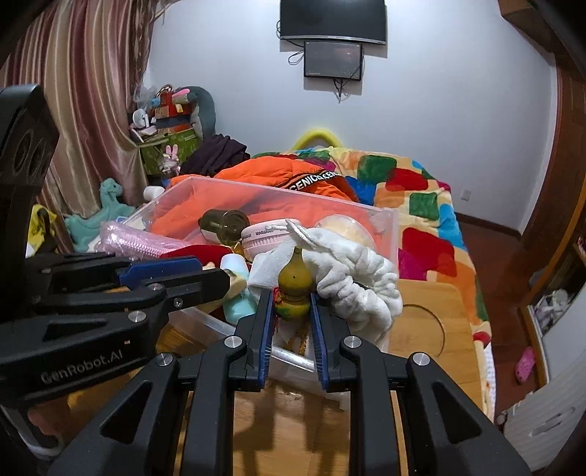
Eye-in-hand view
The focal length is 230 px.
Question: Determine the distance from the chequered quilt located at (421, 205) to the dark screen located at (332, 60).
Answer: Around 1.233 meters.

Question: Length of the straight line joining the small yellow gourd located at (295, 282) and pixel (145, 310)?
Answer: Around 0.068 meters.

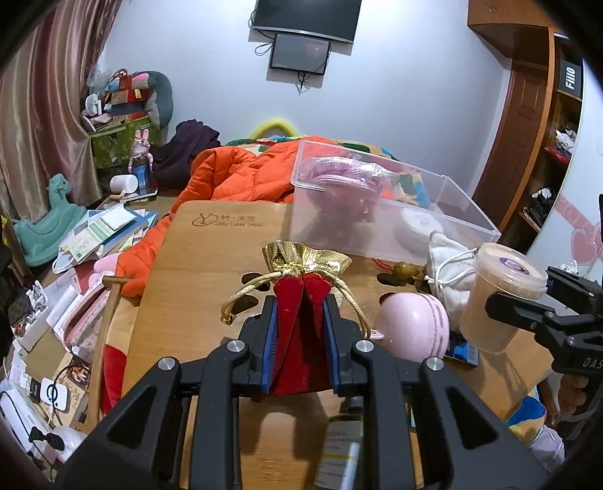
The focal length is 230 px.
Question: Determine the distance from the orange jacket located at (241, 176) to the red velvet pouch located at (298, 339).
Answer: Around 0.351 meters.

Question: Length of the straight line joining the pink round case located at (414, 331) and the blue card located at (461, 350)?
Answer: Around 0.103 meters.

